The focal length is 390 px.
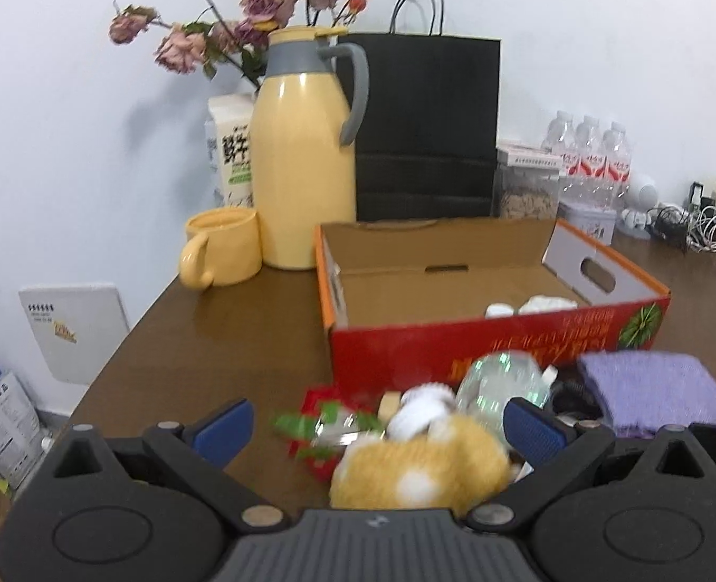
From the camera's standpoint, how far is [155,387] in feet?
1.016

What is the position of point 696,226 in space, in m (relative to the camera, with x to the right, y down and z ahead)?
(0.739, -0.152, 0.619)

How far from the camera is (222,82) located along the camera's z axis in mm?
631

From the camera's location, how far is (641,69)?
1.823ft

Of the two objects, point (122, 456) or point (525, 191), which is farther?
point (525, 191)

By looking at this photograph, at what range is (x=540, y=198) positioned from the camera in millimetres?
582

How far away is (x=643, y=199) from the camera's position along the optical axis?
2.048 feet

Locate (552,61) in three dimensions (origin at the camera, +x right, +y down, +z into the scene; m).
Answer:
(0.355, -0.435, 0.582)

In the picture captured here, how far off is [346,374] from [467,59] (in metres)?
0.498

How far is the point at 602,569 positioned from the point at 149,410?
328 mm

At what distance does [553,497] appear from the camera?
0.201ft

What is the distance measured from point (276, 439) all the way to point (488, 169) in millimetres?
508

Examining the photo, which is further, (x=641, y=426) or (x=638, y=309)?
(x=638, y=309)

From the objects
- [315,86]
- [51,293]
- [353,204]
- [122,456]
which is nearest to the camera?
[122,456]

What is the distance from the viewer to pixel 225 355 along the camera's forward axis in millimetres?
353

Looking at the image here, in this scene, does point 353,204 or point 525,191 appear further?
point 525,191

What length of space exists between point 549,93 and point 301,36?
0.481 meters

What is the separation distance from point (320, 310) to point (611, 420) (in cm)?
30.1

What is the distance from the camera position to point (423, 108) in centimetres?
55.1

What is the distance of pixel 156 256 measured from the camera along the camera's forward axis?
0.797 m

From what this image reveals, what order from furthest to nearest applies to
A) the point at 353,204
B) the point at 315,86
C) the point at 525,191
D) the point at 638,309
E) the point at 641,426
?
the point at 525,191 → the point at 353,204 → the point at 315,86 → the point at 638,309 → the point at 641,426

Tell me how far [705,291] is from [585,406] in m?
0.449

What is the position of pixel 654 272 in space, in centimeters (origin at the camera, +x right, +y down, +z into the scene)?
(47.6, -3.5, 50.6)
